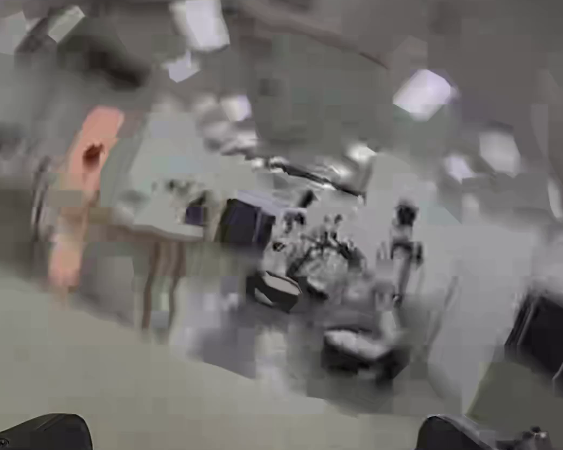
[INFO] the point at (478, 317) z distance from camera: 2.36 m
[INFO] sensor-to-point at (292, 413) distance: 0.77 m
[INFO] the point at (305, 338) depth: 2.87 m
